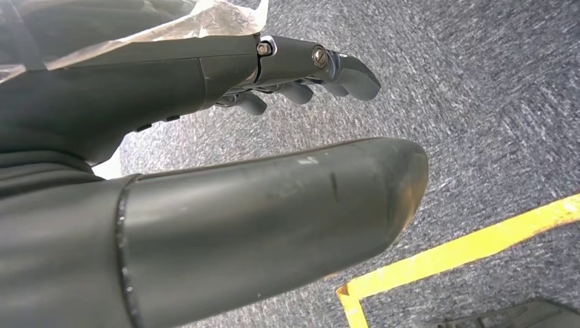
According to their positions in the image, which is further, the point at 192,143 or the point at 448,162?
the point at 192,143

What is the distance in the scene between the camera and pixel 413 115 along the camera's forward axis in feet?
1.983

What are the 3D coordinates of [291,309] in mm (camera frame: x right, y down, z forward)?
(3, 349, 717)

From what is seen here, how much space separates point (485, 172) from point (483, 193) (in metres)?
0.038

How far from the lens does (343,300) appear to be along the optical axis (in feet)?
2.097

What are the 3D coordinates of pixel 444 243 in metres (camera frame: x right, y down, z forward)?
(0.283, 0.142, 0.540)

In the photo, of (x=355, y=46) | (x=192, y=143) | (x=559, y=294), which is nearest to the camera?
(x=559, y=294)

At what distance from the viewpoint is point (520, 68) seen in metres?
0.510

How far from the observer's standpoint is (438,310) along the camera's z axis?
0.529m

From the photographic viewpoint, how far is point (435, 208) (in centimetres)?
55.7

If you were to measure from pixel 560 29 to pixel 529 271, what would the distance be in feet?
1.316

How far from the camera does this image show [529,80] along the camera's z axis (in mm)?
500

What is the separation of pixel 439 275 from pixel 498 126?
0.287 m

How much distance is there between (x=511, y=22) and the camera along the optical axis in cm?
52.8

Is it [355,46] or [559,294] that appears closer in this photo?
[559,294]

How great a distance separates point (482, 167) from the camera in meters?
0.521

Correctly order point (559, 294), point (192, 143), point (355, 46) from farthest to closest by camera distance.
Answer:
point (192, 143) → point (355, 46) → point (559, 294)

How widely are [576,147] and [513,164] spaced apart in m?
0.081

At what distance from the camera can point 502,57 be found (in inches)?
20.79

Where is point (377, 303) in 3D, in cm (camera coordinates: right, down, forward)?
(17.8, 27.8, 59.6)

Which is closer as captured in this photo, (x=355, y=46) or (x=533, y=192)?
(x=533, y=192)

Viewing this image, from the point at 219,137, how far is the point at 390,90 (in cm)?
54.3

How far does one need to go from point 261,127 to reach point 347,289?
1.566ft
